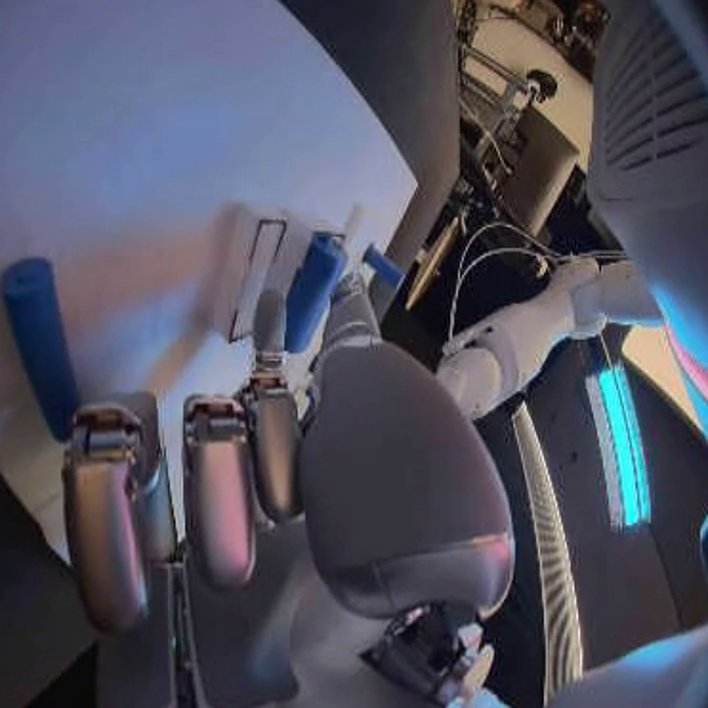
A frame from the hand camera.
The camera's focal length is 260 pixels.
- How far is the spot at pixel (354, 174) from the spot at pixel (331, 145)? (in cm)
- About 3.9 cm apart.
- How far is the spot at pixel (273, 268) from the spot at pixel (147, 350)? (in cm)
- About 6.5 cm apart.
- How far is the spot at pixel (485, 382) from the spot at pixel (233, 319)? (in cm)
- About 32.9 cm apart.
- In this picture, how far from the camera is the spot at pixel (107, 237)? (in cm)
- I'd estimate 4.9 cm.
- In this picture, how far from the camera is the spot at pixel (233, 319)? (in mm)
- 113 mm from the camera.
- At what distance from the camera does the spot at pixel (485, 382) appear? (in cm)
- 33.4 cm or so.
